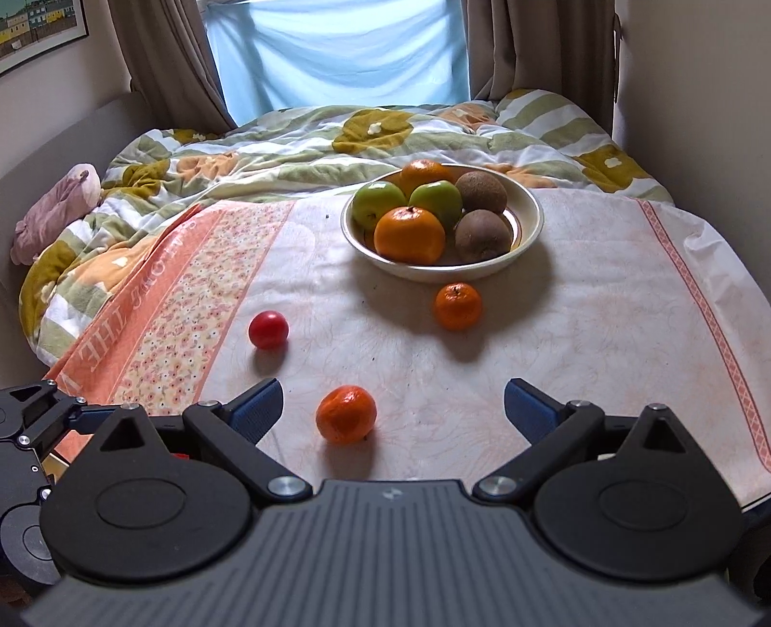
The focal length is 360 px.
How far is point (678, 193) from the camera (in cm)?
82.7
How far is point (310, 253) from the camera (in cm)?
37.6
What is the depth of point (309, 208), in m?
0.45
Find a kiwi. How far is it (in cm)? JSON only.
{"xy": [483, 238], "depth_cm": 29.5}
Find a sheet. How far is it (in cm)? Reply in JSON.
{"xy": [630, 306], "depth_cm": 27.2}
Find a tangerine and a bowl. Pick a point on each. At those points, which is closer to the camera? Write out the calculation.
Tangerine: at (346, 414), depth ≈ 20.4 cm
Bowl: at (523, 216), depth ≈ 35.5 cm
Depths: 20.4 < 35.5
Closer to the camera: tangerine
